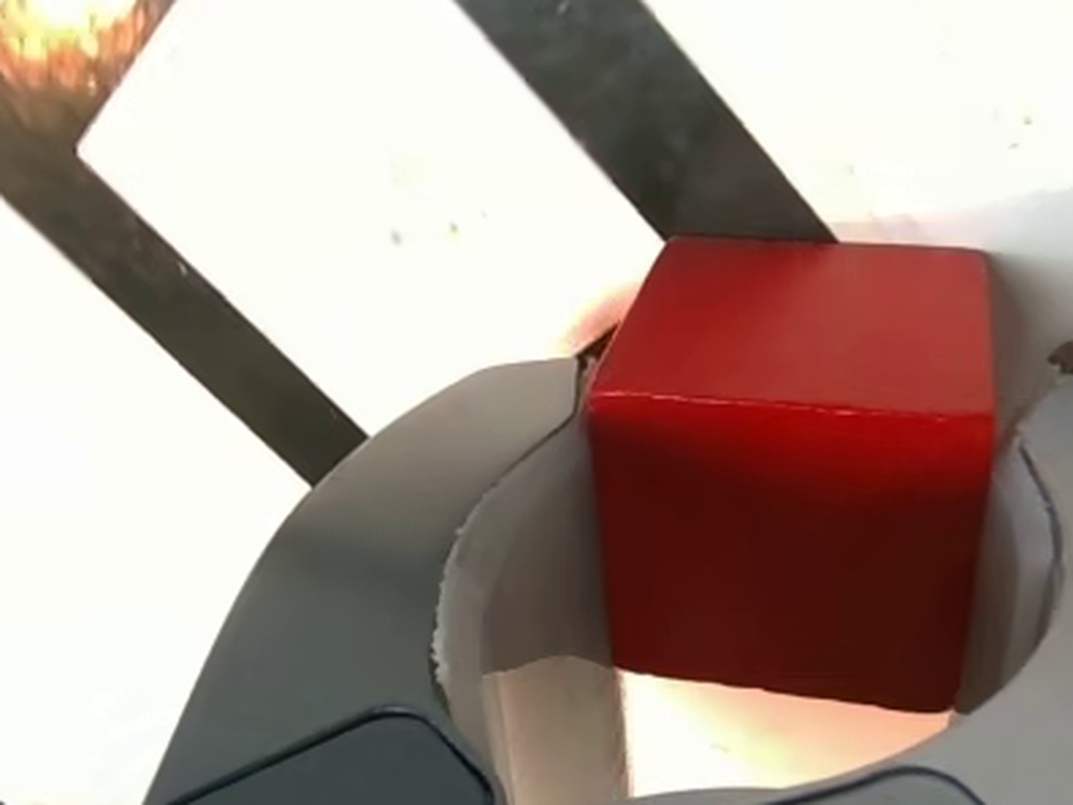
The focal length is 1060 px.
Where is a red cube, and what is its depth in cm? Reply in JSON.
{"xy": [797, 467], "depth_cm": 10.2}
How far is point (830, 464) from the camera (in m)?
0.10
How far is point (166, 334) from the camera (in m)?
0.17
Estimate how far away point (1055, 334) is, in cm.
13.1
